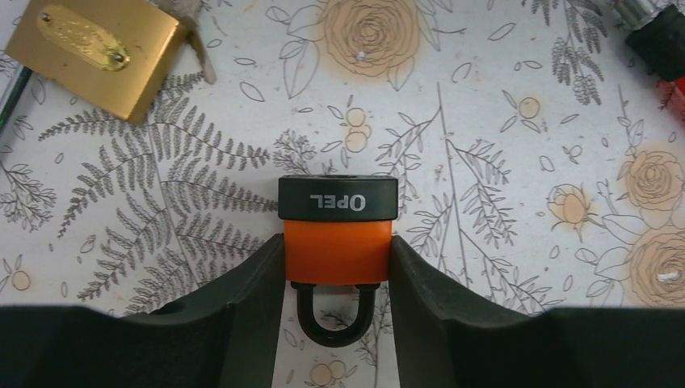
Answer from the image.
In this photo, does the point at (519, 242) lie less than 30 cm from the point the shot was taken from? yep
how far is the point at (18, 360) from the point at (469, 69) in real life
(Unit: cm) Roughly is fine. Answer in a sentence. The real-world distance between the point at (469, 69) and the point at (18, 360) is approximately 16 cm.
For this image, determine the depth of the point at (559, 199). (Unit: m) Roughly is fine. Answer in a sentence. Seen from the camera, the point at (559, 199) lies at a depth of 0.15 m.
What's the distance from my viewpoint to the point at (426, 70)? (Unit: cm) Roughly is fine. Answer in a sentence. Seen from the camera, the point at (426, 70) lies at a depth of 15 cm.
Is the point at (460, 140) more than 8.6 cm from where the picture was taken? yep
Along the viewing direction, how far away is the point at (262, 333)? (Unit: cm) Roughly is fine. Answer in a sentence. Measured from the camera, the point at (262, 333) is 10 cm away.
